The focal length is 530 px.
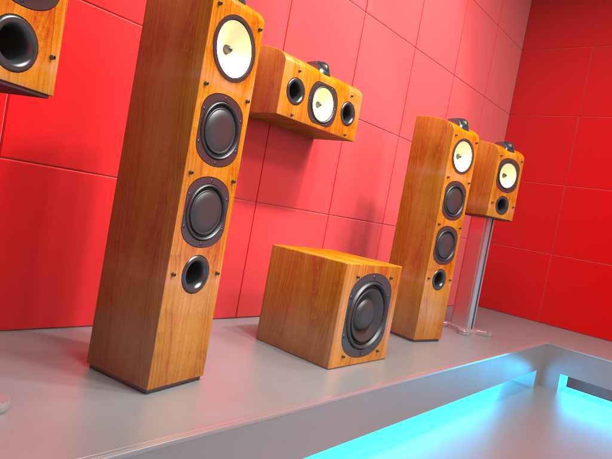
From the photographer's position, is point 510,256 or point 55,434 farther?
point 510,256

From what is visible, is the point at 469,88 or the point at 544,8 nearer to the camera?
the point at 469,88

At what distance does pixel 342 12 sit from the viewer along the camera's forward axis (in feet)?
8.02

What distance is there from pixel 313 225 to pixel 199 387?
1.27 metres

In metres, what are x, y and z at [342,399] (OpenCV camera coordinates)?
(0.11, 0.49, 1.52)

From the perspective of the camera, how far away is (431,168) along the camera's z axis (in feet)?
7.99

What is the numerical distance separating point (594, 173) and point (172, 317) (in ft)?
11.1

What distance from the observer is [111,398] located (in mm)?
1225

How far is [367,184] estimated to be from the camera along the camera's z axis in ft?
9.24

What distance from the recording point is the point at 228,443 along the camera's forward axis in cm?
120

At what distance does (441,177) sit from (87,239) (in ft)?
4.94

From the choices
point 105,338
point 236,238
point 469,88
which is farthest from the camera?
point 469,88

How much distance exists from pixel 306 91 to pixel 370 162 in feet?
2.88

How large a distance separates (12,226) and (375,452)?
1.34m

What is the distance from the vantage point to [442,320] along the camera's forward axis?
252cm

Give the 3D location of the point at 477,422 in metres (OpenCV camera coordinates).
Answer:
(0.73, 0.82, 2.25)

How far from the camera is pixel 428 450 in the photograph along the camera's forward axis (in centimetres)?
187

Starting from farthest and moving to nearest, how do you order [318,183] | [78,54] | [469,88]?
1. [469,88]
2. [318,183]
3. [78,54]

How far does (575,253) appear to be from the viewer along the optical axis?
3.71 meters

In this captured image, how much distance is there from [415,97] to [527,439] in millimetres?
1855

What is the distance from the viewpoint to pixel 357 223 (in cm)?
281

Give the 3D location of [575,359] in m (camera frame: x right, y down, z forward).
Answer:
(1.49, 0.72, 2.93)

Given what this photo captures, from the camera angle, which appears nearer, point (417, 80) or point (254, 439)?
point (254, 439)
